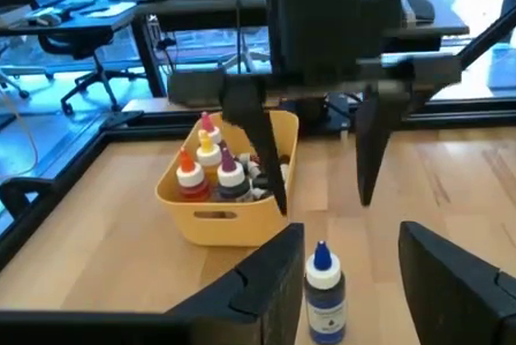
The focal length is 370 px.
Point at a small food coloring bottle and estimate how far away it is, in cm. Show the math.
Location: (191, 175)
Edges: (187, 153), (197, 201)
Size in the image = √((197 − 187)² + (201 − 153)²) = 49 px
Physical size ≈ 5.2 cm
Depth = focal length × physical size ÷ size in the image = 370 × 5.2 ÷ 49 = 39.3 cm
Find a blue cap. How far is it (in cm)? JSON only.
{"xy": [321, 261], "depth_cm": 28.7}
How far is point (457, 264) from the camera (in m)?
0.07
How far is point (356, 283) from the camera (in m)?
0.39
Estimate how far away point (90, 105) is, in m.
2.75
